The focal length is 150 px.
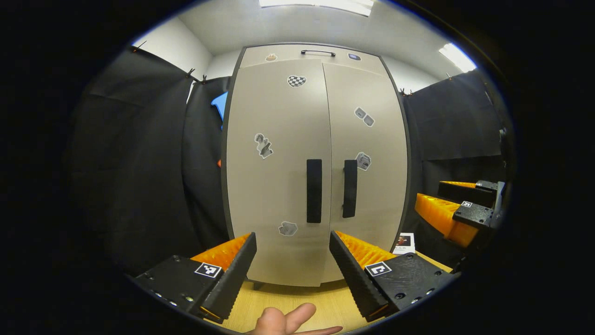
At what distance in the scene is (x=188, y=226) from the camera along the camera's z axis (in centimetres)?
65.0

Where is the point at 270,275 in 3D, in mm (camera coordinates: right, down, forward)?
(-78, 352, 323)

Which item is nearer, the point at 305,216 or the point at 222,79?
the point at 305,216

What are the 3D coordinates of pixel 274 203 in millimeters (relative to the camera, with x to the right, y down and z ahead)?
(-49, 85, 318)

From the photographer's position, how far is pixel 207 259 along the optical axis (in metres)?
0.074

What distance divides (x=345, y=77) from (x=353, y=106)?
0.366 ft

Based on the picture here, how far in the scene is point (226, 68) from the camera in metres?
0.802

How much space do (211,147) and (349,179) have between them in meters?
0.826

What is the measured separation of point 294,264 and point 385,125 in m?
0.482

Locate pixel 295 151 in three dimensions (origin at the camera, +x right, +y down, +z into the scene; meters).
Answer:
(-0.003, -0.043, 0.315)

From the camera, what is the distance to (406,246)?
461 millimetres

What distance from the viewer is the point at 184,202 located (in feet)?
2.194

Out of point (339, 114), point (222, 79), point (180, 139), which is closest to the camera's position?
point (339, 114)

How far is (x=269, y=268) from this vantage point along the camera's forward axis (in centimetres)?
32.3

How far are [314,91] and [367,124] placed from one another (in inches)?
6.24

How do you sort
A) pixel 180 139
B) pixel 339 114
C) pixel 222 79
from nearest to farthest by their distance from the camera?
pixel 339 114 → pixel 180 139 → pixel 222 79

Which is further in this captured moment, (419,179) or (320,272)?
(419,179)

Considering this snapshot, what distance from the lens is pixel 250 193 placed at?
0.319m

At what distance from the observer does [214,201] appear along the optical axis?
2.550 feet

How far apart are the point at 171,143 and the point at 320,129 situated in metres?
0.825

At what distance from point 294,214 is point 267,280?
28.4cm

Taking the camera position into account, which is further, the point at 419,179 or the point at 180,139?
the point at 419,179

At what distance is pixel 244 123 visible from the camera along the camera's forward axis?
316 millimetres
